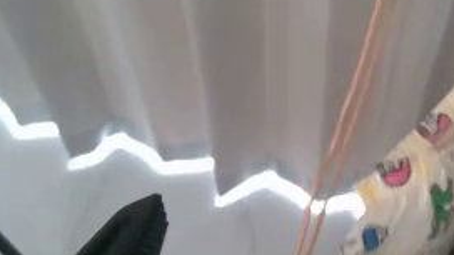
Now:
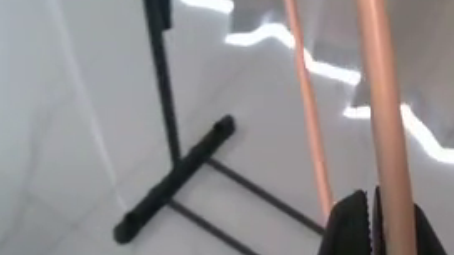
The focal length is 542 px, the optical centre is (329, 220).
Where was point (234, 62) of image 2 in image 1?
[87, 186]
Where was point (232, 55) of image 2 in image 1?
[82, 180]
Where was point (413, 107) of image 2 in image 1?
[277, 171]
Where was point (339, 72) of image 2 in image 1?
[193, 164]
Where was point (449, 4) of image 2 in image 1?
[264, 78]
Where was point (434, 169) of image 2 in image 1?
[314, 222]
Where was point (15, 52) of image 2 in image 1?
out of view
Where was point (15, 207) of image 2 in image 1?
out of view
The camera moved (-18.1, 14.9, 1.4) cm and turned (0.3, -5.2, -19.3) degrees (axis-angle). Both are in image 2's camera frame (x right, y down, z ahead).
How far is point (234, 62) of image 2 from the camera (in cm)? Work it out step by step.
In image 1: (87, 186)
Lens distortion: small
Without the rotation = (87, 186) rotated by (-0.3, 5.2, 19.3) degrees = (166, 123)
Disparity in x = 166 - 234 = -68 px
Pixels from centre = 166 - 329 = -163 px
Depth = (focal length · move right - pixels from centre · move ahead) / disparity = (542 · (-18.1) - (-163) · 1.4) / (-68) = (-9810.2 - (-228.2)) / (-68) = -9582 / (-68) = 140.9 cm
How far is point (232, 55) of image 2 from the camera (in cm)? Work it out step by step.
In image 1: (82, 180)
Lens distortion: small
Without the rotation = (82, 180) rotated by (-0.3, 5.2, 19.3) degrees = (164, 116)
Disparity in x = 164 - 232 = -68 px
Pixels from centre = 164 - 329 = -165 px
Depth = (focal length · move right - pixels from centre · move ahead) / disparity = (542 · (-18.1) - (-165) · 1.4) / (-68) = (-9810.2 - (-231)) / (-68) = -9579.2 / (-68) = 140.9 cm
